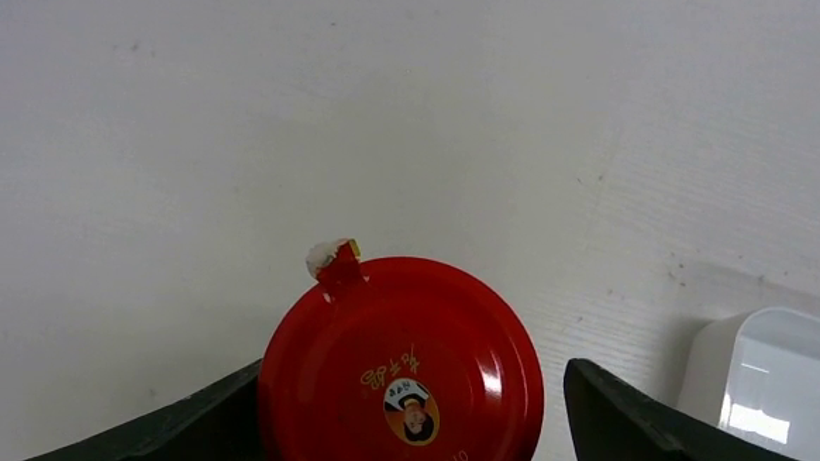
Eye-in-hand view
> Give the distance from the end effector fingertips to the white tray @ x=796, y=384.
A) 11 cm
B) 20 cm
B)
